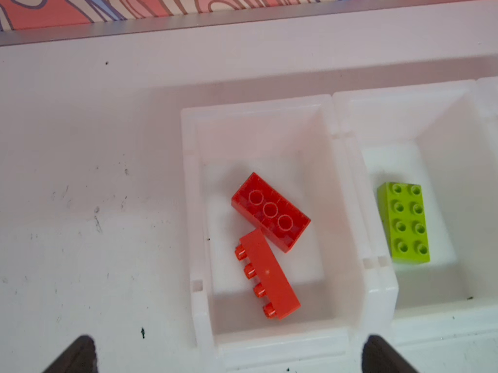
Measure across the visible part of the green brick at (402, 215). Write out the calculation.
Physical size ~ 6.6 cm
Opposite edges: (398, 182), (409, 263)
Apparent size = sqrt((409 - 398)**2 + (263 - 182)**2) = 82 px
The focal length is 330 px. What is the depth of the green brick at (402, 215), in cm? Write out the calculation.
Distance = focal length * physical size / apparent size = 330 * 6.6 / 82 = 26.6 cm
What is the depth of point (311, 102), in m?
0.257
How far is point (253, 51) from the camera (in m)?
0.377
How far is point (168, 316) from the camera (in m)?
0.274
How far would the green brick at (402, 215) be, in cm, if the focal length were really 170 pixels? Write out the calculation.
Distance = focal length * physical size / apparent size = 170 * 6.6 / 82 = 13.7 cm
